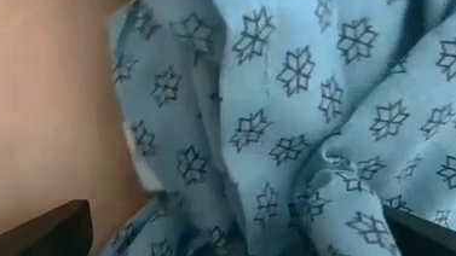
Query: In image terms, is the cloth at 347,59 left of the end effector? Return a boolean.
Result: false
Query: What's the distance to the cloth at 347,59 from the camera position?
Result: The cloth at 347,59 appears at a camera distance of 0.097 m.
Query: Looking at the wrist feed, should the fingers be moved up or down to point at the cloth at 347,59?
Result: In the wrist camera image, pointing straight at the cloth at 347,59 requires the gripper to move up.
